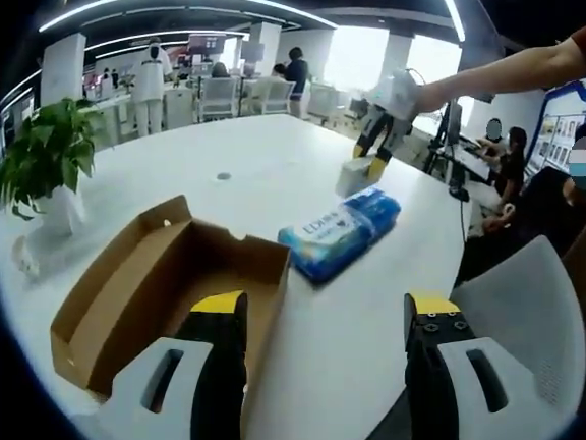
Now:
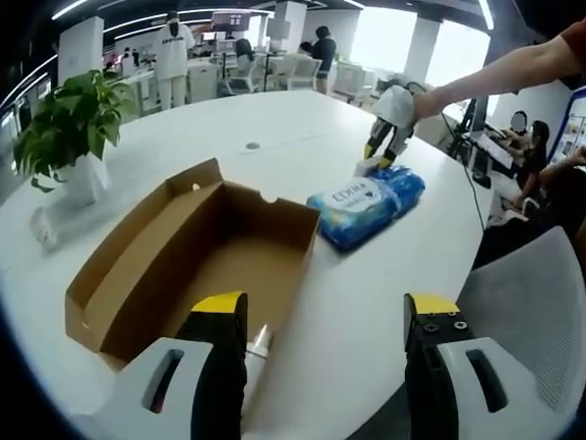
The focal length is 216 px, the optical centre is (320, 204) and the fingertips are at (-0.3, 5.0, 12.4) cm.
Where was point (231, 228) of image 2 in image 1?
[202, 265]
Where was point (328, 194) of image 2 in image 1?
[298, 226]
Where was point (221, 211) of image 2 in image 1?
[191, 248]
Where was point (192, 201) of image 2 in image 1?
[164, 237]
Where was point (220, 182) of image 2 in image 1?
[189, 220]
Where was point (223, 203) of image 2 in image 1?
[193, 240]
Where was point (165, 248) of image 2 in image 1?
[141, 284]
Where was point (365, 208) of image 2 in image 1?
[338, 238]
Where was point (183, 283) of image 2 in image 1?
[159, 321]
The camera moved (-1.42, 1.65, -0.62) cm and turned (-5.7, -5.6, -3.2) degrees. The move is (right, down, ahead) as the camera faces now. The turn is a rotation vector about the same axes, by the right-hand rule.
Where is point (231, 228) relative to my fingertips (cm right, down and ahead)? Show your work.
Match in image 1: (202, 265)
Lens distortion: too large to triangulate
Estimated depth ≈ 33.0 cm
Right of the camera ≈ -14.6 cm
Down from the camera ≈ 4.0 cm
From the fingertips = (right, down, depth) − fingertips = (-14.6, 4.0, 33.0) − (-0.3, 5.0, 12.4) = (-14.3, -1.0, 20.6) cm
Would closing now pinch that exact spot? no
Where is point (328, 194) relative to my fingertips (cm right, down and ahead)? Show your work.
Match in image 1: (298, 226)
Lens distortion: small
With the camera's turn undone = (298, 226) rotated by (5.7, 5.6, 3.2) degrees = (319, 204)
Parallax in y = 204 − 194 = 10 px
Pixels from centre = 204 − 204 = 0 px
Depth = (focal length × move down − pixels from centre × move ahead) / parallax = (216 × 1.65 − 0 × (-0.62)) / 10 = (356.4 − 0) / 10 = 356.4 / 10 = 35.6 cm
Right of the camera = (x − centre x) × depth / focal length = (328 − 320) × 35.6 / 216 = 1.3 cm
Down from the camera = (y − centre y) × depth / focal length = (194 − 204) × 35.6 / 216 = -1.6 cm
From the fingertips = (right, down, depth) − fingertips = (1.3, -1.6, 35.6) − (-0.3, 5.0, 12.4) = (1.6, -6.6, 23.2) cm
Would closing now pinch that exact spot? no
